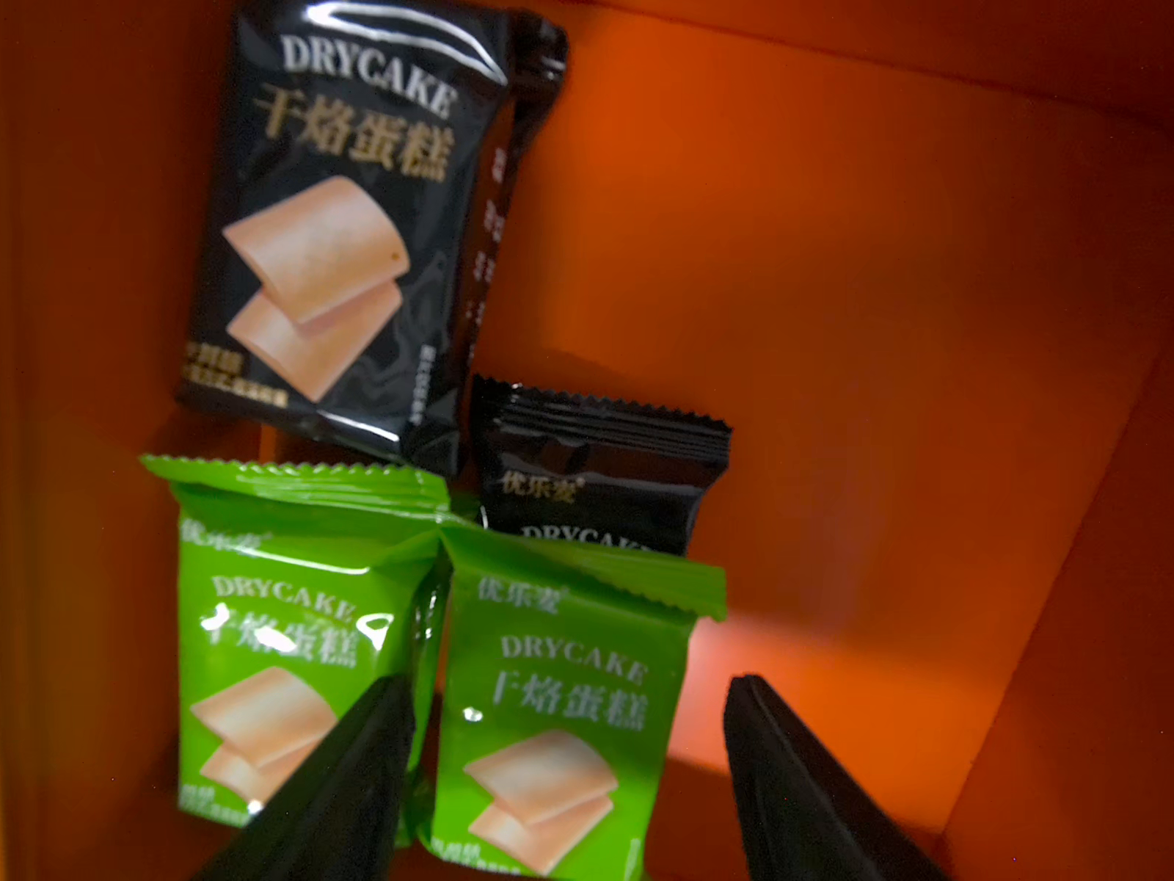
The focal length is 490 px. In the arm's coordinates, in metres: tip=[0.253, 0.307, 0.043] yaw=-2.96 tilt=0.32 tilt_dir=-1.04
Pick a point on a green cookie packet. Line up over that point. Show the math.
Green cookie packet: pixel (573, 619)
Where the gripper would land: (550, 708)
Offset right in the picture ≈ 0.004 m
Offset up in the picture ≈ 0.018 m
Picture right, in the arm's axes = (cos(yaw), sin(yaw)) = (cos(-2.96), sin(-2.96)) = (-0.984, -0.181)
Picture up, in the arm's axes = (-sin(yaw), cos(yaw)) = (0.181, -0.984)
Move = offset right × picture right + offset up × picture up = 0.004 × (-0.984, -0.181) + 0.018 × (0.181, -0.984) = (-0.001, -0.018) m
New position = tip + move = (0.253, 0.307) + (-0.001, -0.018) = (0.252, 0.289) m
Distance to move = √((-0.001)² + (-0.018)²) = 0.018 m
Lined up already (within 0.02 m)? 0.018 < 0.02, so yes
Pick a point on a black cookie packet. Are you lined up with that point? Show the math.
Black cookie packet: pixel (593, 469)
Where the gripper would land: (550, 708)
Offset right in the picture ≈ 0.008 m
Offset up in the picture ≈ 0.041 m
Picture right, in the arm's axes = (cos(yaw), sin(yaw)) = (cos(-2.96), sin(-2.96)) = (-0.984, -0.181)
Picture up, in the arm's axes = (-sin(yaw), cos(yaw)) = (0.181, -0.984)
Move = offset right × picture right + offset up × picture up = 0.008 × (-0.984, -0.181) + 0.041 × (0.181, -0.984) = (0.000, -0.042) m
New position = tip + move = (0.253, 0.307) + (0.000, -0.042) = (0.253, 0.265) m
Distance to move = √(0.000² + (-0.042)²) = 0.042 m
Lined up (within 0.02 m)? 0.042 ≥ 0.02, so no
